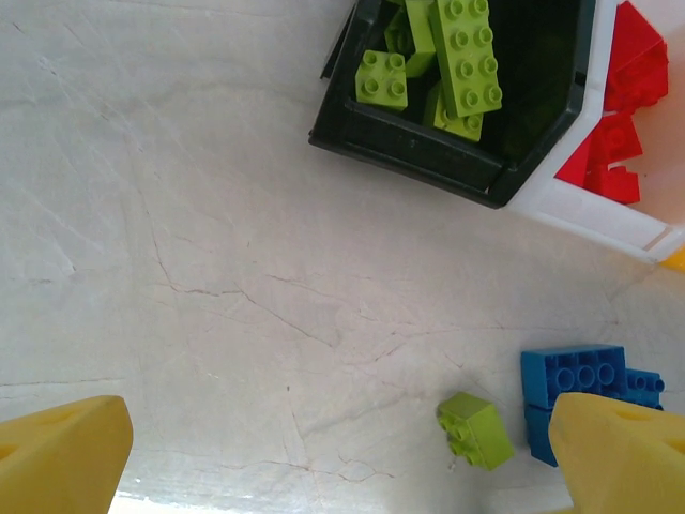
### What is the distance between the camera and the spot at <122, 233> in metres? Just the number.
0.214

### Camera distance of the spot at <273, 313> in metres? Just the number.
0.232

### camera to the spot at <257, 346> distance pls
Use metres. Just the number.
0.228

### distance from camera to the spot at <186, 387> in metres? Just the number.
0.216

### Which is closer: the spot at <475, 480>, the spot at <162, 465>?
spot at <162, 465>

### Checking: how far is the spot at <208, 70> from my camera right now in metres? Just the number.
0.235

